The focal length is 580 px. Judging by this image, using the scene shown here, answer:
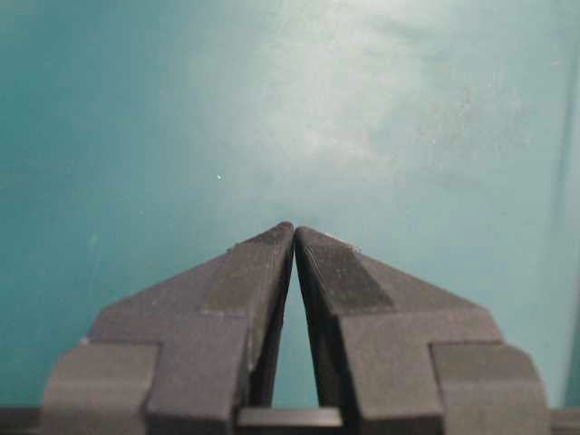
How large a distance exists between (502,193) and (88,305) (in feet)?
0.550

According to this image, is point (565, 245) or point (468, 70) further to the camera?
point (468, 70)

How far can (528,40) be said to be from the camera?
29.2cm

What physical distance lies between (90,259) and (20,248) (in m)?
0.027

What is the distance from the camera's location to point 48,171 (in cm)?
23.4

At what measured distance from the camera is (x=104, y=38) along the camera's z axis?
0.917 ft

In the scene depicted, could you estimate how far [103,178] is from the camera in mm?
233

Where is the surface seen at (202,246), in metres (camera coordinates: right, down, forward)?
(-0.029, 0.013, 0.217)

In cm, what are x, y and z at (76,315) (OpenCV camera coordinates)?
(-7.1, 3.6, 20.0)

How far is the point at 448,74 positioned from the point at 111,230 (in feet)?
0.562

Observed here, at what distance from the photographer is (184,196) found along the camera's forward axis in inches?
9.06

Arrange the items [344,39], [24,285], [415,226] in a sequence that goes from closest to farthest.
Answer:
1. [24,285]
2. [415,226]
3. [344,39]

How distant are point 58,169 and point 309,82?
11.7cm

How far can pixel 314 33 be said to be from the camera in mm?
288

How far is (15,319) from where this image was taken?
199 millimetres

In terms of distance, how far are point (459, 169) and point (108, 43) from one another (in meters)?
0.175

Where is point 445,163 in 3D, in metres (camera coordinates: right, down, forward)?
(0.070, -0.021, 0.245)

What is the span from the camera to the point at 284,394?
0.188 metres

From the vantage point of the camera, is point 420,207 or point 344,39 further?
point 344,39

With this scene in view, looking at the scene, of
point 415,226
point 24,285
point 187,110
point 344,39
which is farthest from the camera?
point 344,39

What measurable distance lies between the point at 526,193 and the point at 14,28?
25.0cm

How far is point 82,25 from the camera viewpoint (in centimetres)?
28.4

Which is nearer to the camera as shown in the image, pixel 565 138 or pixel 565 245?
pixel 565 245
